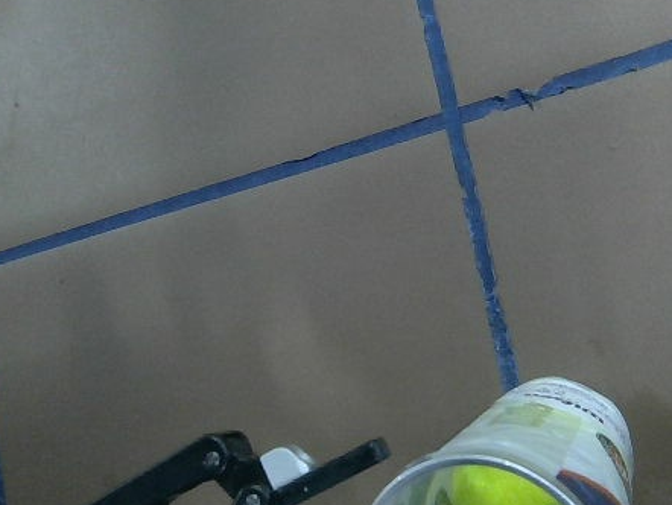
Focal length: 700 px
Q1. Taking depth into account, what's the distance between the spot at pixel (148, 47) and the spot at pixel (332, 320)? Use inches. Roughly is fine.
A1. 9 inches.

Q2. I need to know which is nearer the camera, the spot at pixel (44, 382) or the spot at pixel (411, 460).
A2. The spot at pixel (411, 460).

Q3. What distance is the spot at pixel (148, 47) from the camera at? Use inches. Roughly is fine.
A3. 20 inches.

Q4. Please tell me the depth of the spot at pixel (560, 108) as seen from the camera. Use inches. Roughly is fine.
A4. 15 inches.

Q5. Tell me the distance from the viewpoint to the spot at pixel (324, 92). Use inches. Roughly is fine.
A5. 18 inches.

